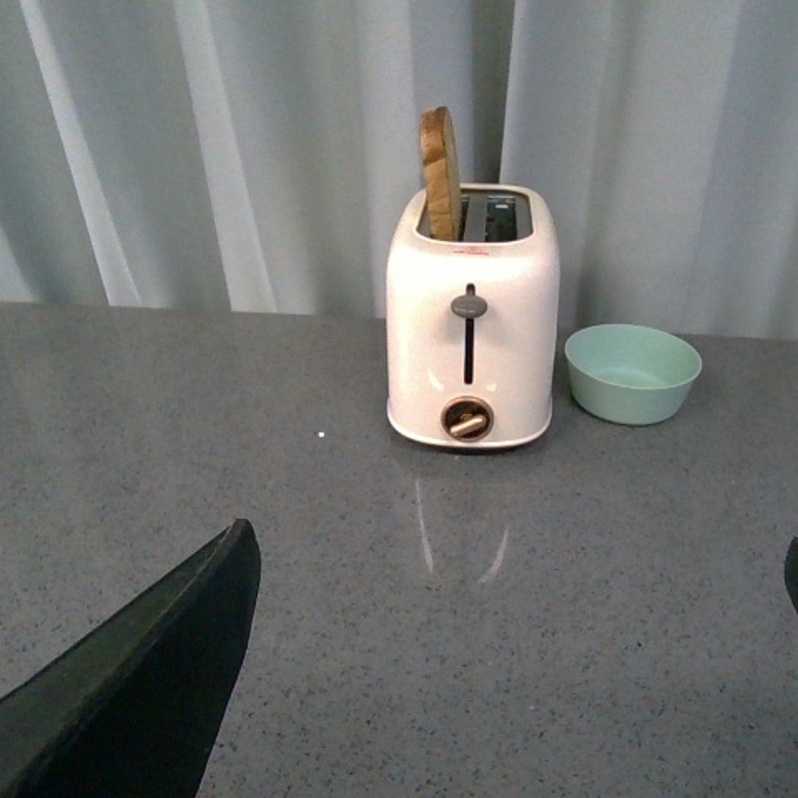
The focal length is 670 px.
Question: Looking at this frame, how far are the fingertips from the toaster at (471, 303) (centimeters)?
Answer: 34.7 cm.

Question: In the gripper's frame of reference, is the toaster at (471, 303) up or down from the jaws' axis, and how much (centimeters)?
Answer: Down by 8.9 cm.

